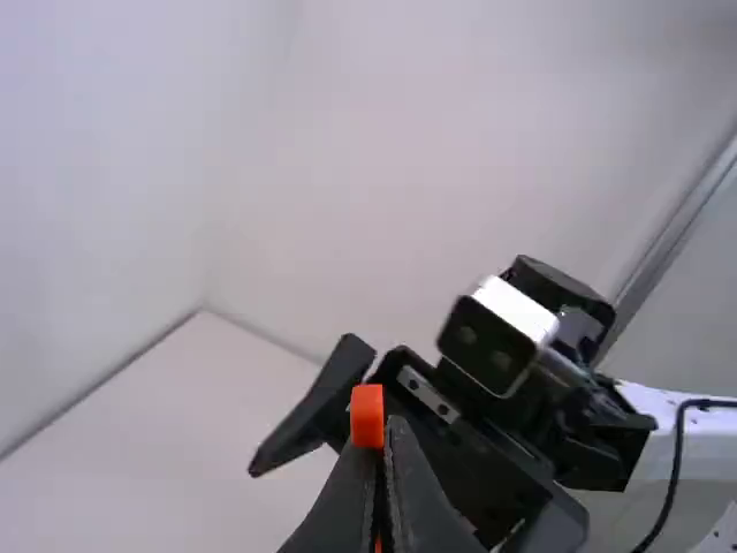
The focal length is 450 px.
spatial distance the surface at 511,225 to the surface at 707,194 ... 35.1 centimetres
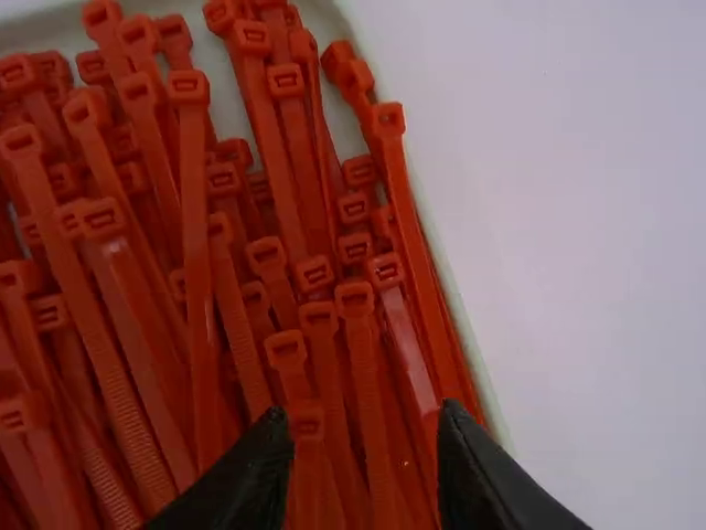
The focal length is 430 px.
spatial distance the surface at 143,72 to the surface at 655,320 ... 16.5 centimetres
